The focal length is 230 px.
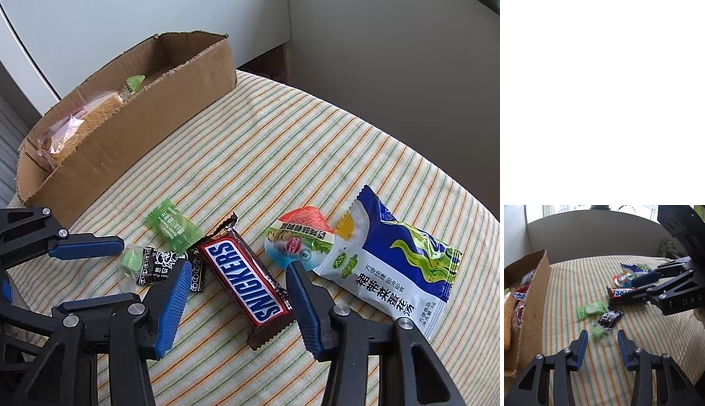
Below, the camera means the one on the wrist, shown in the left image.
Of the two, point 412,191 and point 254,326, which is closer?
point 254,326

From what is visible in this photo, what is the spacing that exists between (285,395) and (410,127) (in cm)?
67.3

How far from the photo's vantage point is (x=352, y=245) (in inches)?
4.91

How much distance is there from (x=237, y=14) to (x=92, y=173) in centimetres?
48.7

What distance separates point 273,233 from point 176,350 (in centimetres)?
9.8

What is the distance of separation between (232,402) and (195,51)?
0.347 meters

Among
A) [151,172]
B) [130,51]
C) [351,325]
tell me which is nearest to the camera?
[351,325]

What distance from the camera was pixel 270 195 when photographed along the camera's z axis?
16.4 centimetres

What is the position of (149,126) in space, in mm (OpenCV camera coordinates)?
(-90, -69, 184)

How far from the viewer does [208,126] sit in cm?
21.0

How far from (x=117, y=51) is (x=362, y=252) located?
43.8 centimetres

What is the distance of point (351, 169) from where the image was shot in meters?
0.165

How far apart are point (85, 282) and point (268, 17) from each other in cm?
66.6

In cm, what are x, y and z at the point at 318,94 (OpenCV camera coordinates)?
(23.0, -35.5, 67.5)

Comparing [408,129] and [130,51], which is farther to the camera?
[408,129]

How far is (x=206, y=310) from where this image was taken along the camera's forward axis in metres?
0.131

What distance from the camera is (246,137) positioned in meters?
0.195

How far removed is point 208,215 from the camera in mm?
164

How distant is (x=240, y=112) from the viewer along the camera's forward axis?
21.2 centimetres

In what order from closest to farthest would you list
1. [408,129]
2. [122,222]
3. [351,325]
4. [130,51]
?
[351,325], [122,222], [130,51], [408,129]

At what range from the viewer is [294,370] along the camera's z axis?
0.347 ft

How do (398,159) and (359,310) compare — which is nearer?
(359,310)

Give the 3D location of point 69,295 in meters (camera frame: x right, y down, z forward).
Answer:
(-0.153, 0.080, 0.139)
